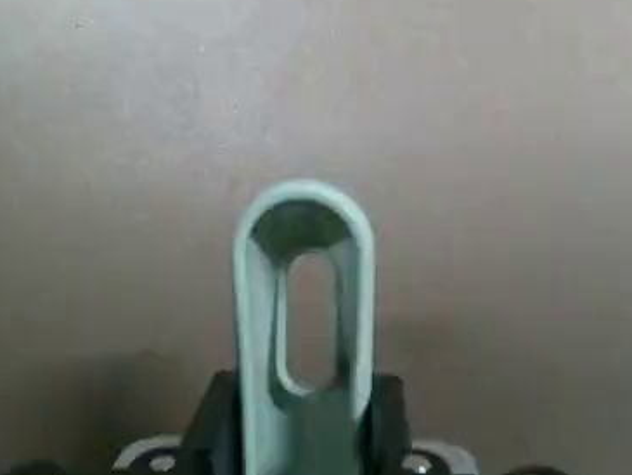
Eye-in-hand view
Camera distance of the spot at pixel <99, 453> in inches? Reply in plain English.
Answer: That's 9.2 in.
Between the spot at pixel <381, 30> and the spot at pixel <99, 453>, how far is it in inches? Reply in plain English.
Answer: Best guess: 7.0 in.
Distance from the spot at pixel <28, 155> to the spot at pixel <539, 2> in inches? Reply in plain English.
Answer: Roughly 7.7 in.
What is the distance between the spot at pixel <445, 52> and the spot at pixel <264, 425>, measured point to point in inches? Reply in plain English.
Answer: That's roughly 5.9 in.
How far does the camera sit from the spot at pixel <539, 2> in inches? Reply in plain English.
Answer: About 9.4 in.
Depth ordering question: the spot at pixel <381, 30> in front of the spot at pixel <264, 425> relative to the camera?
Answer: No
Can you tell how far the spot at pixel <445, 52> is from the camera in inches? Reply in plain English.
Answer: The camera is 9.4 in from the spot at pixel <445, 52>.
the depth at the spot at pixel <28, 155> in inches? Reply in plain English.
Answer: Close to 9.7 in.
